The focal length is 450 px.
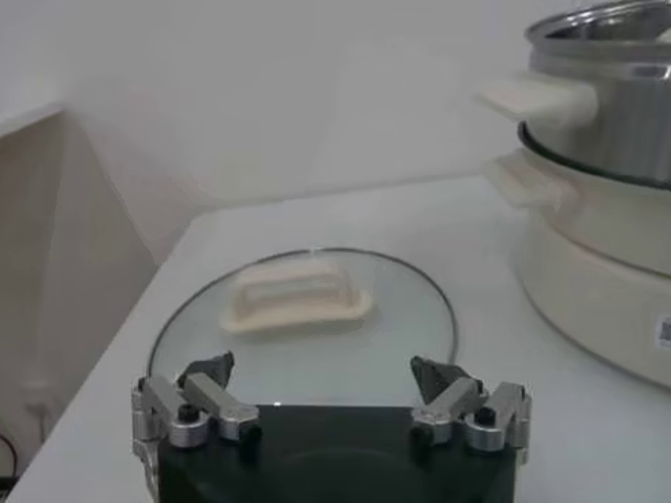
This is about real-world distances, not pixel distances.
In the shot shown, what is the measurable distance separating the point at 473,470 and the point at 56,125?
754 mm

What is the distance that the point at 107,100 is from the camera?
0.643 metres

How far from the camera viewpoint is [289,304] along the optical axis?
39.3cm

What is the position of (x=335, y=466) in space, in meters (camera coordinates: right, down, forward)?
(0.000, 0.063, 0.131)

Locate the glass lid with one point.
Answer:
(305, 328)

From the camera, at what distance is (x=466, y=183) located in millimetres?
634

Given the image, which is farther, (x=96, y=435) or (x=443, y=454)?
(x=96, y=435)

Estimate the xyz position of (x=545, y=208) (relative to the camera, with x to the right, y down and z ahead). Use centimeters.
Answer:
(13.9, -2.8, 30.6)

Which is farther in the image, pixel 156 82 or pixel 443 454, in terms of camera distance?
pixel 156 82

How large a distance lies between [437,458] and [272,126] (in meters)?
0.583

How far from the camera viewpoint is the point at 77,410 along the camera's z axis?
38.1 cm

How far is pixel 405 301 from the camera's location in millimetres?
434

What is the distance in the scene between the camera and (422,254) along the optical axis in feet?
1.653

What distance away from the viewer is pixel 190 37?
599 millimetres

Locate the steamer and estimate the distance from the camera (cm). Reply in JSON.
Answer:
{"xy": [633, 151], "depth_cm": 25.2}

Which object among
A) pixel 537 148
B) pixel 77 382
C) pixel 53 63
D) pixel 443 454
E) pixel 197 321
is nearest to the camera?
pixel 443 454

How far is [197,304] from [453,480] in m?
0.400

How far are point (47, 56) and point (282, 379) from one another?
589 mm

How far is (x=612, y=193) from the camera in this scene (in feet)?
0.890
